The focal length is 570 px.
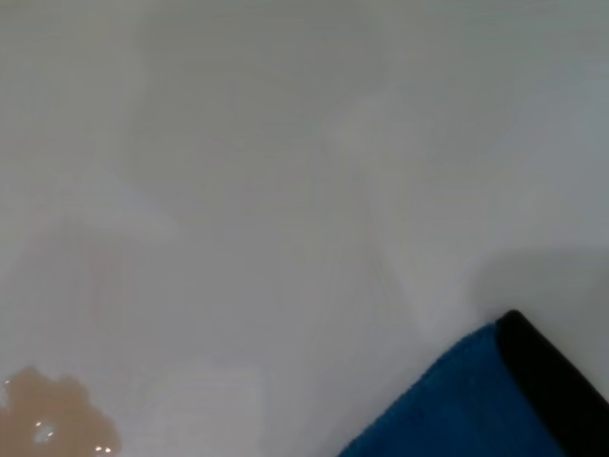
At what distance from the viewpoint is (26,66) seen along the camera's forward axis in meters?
0.284

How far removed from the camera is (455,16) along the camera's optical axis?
0.300m

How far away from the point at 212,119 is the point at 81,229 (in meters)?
0.080

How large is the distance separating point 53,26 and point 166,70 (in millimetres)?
61

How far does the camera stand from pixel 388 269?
264 millimetres

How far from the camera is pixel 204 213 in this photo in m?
0.269

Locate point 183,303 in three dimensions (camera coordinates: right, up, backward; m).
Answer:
(-0.058, -0.033, -0.260)

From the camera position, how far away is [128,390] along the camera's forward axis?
25.2cm

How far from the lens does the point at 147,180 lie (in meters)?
0.272

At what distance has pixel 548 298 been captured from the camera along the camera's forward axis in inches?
10.22

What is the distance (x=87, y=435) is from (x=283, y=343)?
9.1 centimetres

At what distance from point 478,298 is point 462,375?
0.036 m

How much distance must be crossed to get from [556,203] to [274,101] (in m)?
0.142

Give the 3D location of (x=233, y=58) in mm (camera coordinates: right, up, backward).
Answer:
(-39, 86, -290)

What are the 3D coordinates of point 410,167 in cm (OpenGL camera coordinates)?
(4.8, 3.0, -27.7)

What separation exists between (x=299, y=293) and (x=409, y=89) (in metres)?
0.116

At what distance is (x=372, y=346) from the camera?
255 mm

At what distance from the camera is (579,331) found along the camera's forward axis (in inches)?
10.06
